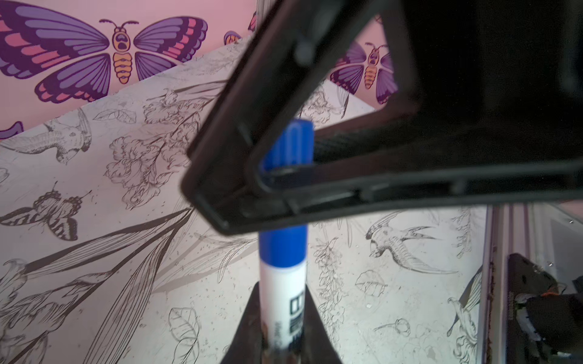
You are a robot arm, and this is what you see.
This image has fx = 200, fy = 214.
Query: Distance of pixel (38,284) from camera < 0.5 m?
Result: yes
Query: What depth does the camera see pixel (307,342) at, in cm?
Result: 6.1
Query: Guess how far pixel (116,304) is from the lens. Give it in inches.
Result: 9.2
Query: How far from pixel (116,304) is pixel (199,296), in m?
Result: 0.089
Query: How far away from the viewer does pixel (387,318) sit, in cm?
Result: 27.8
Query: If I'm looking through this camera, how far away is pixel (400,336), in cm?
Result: 27.0
